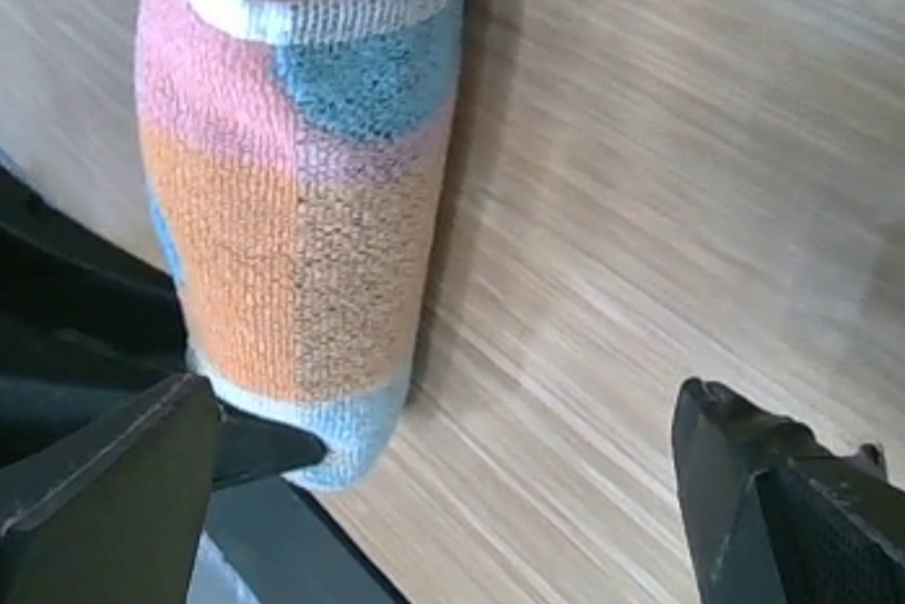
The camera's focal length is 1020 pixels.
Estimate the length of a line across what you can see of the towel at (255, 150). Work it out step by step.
Physical span ~ 5.7 cm
Edge pixels: (144, 148), (444, 155)
Span in the image = sqrt((444 - 144)**2 + (155 - 148)**2) = 300 px
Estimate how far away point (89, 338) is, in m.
0.25
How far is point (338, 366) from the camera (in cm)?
21.8
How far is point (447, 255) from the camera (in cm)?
22.8
